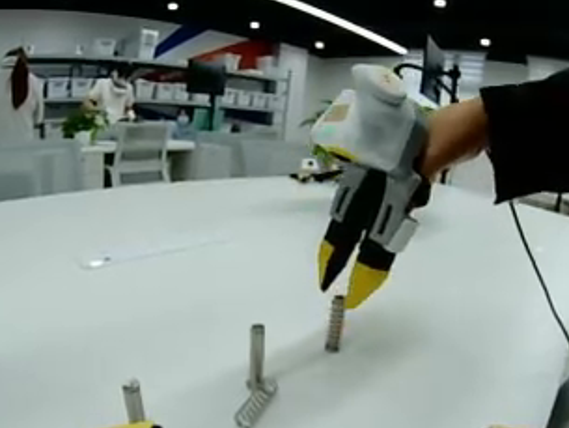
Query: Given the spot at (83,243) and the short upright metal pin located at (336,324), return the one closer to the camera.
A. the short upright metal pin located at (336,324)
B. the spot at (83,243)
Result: A.
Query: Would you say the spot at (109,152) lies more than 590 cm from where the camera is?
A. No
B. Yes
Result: A.
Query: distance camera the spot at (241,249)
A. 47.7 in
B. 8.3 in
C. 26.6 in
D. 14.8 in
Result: C.
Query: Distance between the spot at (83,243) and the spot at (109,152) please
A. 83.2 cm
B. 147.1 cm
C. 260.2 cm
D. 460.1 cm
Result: C.
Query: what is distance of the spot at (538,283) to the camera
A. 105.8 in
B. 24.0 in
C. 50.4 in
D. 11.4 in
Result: B.
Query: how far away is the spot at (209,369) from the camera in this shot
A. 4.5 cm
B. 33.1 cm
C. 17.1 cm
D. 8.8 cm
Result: B.
